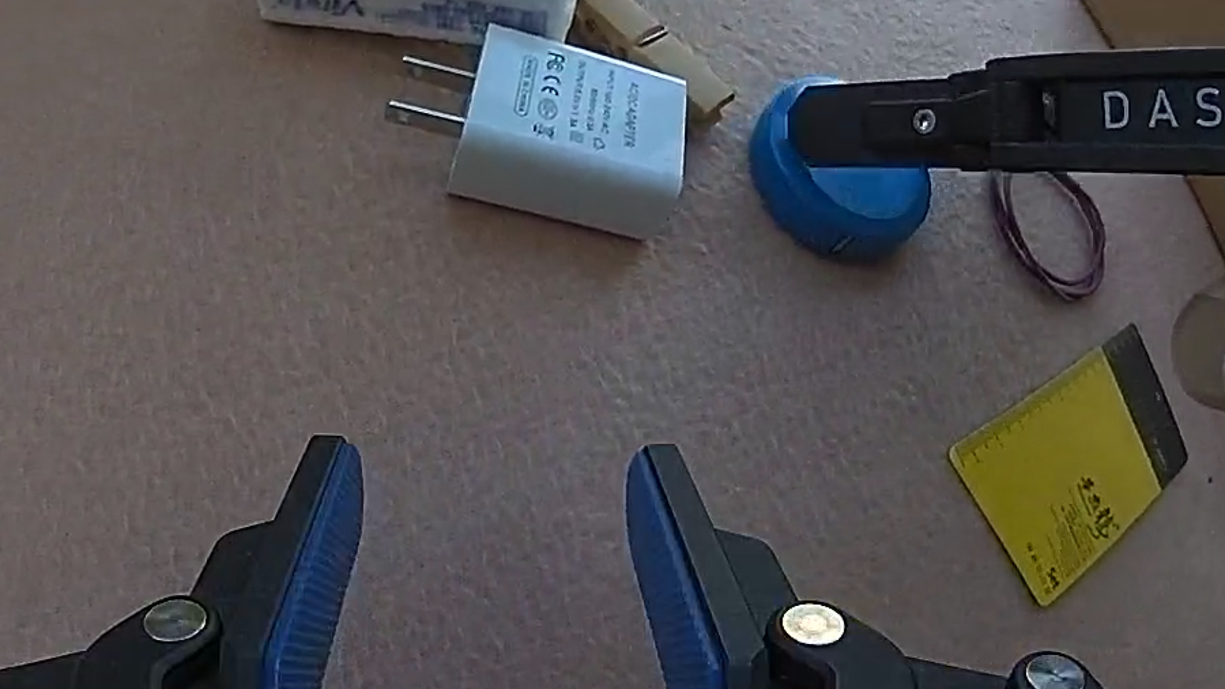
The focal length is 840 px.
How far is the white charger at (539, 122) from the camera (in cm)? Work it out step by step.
Actual span ~ 3.7 cm
Opposite edges: (519, 209), (559, 42)
Apparent span = sqrt((559 - 519)**2 + (209 - 42)**2) = 172 px
Distance = focal length * actual span / apparent span = 840 * 3.7 / 172 = 18.1 cm
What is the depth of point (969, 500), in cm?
17.0
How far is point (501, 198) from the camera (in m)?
0.178
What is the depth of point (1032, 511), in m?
0.171
